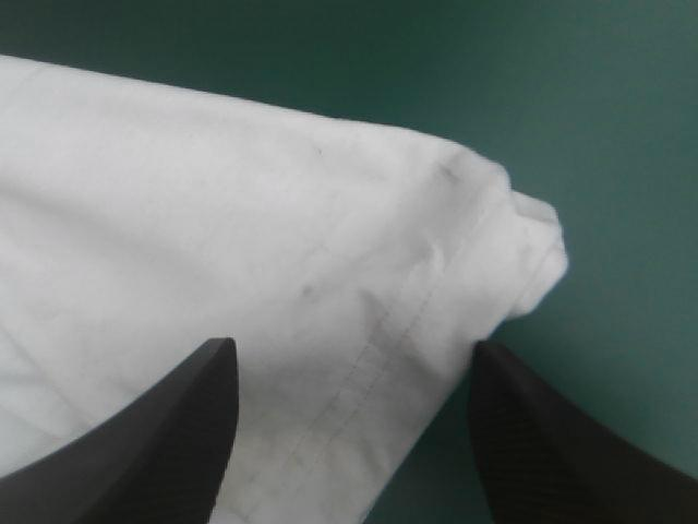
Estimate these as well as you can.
Camera-to-T-shirt near 274,241 range? Tell me briefly. The depth is 5.8 inches.
What's the left-right separation from the fingertips to the T-shirt near 274,241? Tell me briefly. From here, 0.8 inches to the left.
